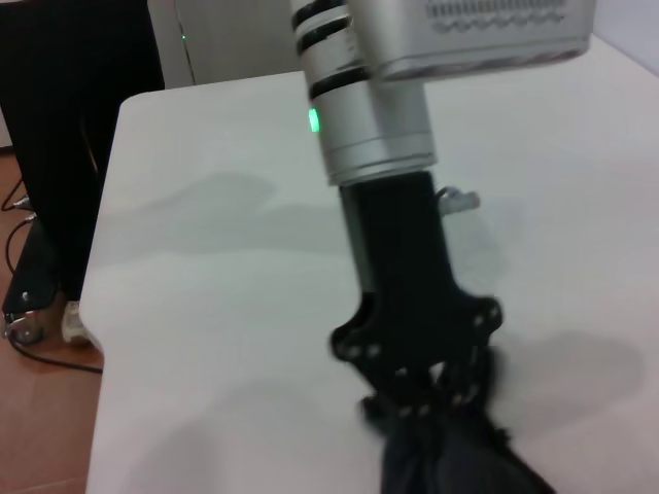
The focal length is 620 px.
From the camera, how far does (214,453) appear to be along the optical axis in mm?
353

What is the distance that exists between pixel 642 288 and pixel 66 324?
135.9 centimetres

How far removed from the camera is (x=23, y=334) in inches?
57.52

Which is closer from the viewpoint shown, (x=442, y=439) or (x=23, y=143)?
(x=442, y=439)

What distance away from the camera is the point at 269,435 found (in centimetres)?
36.0

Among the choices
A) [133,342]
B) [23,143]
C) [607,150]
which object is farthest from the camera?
[23,143]

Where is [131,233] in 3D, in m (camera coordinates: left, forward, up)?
(0.170, 0.519, 0.013)

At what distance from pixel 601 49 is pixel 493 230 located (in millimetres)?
379

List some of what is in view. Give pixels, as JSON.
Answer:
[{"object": "rag", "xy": [452, 458]}]

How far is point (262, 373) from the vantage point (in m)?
0.40

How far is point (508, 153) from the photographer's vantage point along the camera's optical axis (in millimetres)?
577

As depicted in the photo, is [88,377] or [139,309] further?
[88,377]

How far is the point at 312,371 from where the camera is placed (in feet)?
1.29

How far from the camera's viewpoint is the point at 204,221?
1.723ft

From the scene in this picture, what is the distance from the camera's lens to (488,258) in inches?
18.39

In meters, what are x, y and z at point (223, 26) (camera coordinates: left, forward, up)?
(0.321, 1.796, 0.637)

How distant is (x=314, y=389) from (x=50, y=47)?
3.544 feet

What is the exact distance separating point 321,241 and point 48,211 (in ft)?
3.57
